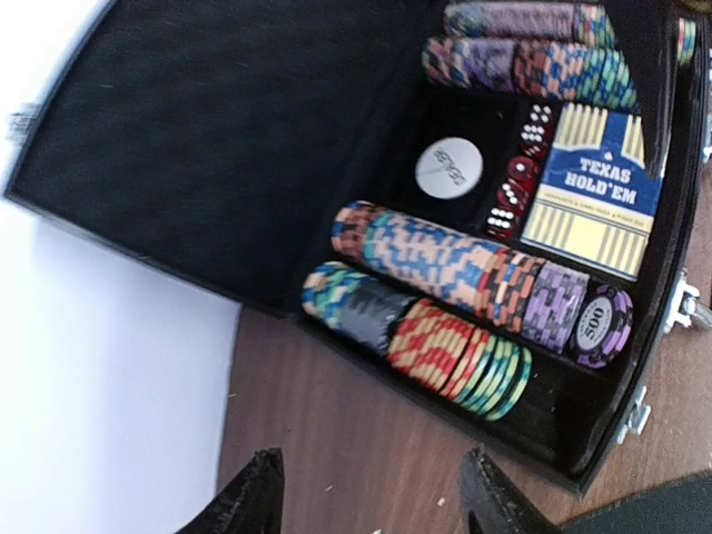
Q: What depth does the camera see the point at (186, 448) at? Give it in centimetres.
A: 29.2 centimetres
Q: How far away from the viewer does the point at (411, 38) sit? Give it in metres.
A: 0.252 metres
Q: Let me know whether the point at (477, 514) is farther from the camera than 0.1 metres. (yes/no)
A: No
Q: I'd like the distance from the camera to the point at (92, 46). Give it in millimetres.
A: 153 millimetres
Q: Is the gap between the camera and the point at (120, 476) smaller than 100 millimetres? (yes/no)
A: No
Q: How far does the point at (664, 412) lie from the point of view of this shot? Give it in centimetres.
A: 14.1 centimetres
